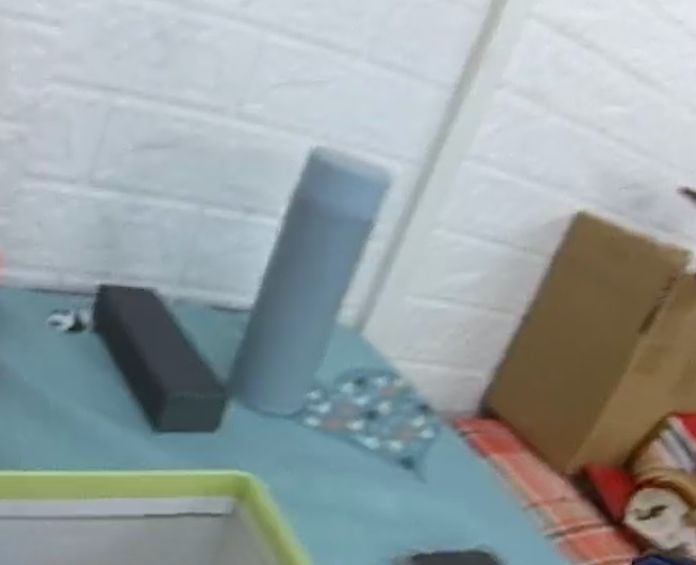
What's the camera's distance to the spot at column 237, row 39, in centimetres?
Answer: About 58.1 cm
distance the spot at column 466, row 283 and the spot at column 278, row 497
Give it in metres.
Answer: About 0.410 m
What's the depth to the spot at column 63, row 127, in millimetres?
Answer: About 547 mm
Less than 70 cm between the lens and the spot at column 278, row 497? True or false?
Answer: True
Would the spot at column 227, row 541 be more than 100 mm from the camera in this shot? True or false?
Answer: True
